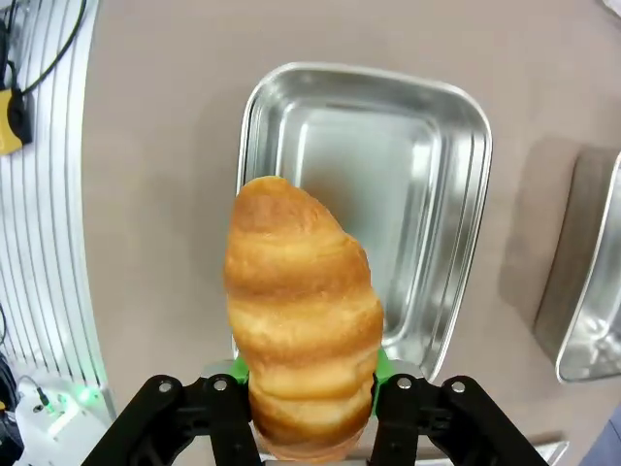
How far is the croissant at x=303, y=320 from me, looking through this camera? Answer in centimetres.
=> 9.6 centimetres
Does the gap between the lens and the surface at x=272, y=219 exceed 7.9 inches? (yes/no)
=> no
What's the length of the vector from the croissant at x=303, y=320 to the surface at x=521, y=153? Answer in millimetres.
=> 210 millimetres
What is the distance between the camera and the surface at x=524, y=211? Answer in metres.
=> 0.225 metres
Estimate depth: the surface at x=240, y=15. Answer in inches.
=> 7.7 inches
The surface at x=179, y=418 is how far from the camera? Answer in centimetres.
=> 9.2 centimetres
